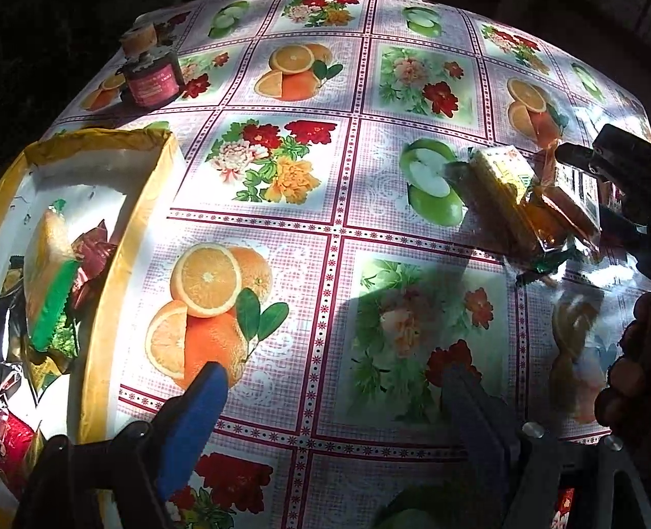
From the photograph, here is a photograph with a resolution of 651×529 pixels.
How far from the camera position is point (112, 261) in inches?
5.29

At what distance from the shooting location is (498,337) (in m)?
0.163

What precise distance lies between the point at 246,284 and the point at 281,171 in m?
0.086

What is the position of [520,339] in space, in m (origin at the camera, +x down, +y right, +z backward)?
(0.045, 0.120, -0.162)

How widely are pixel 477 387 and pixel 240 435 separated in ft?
0.376

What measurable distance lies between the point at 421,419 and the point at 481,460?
0.256 feet

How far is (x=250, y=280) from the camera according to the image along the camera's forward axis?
0.176 metres

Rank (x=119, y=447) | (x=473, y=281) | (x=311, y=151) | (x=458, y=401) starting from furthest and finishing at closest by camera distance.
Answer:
(x=311, y=151)
(x=473, y=281)
(x=458, y=401)
(x=119, y=447)

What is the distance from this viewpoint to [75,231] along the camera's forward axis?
0.188 metres

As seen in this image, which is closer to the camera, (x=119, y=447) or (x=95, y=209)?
(x=119, y=447)

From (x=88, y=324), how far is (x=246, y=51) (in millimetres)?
303

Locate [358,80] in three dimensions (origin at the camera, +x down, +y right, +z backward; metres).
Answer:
(-0.175, 0.030, -0.260)

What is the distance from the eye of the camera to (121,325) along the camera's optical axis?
0.146 meters

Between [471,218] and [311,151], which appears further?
[311,151]

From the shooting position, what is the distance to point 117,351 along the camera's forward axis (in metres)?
0.141

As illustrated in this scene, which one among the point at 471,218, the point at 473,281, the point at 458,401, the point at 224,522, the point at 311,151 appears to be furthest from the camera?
the point at 311,151

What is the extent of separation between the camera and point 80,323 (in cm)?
14.2

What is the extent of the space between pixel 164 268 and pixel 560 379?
0.263m

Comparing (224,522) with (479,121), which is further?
(479,121)

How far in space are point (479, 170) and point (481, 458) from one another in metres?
0.202

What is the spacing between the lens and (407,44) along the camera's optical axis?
264mm

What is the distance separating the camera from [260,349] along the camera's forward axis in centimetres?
15.8

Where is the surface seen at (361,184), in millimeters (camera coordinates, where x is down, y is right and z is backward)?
(-54, 24, -208)
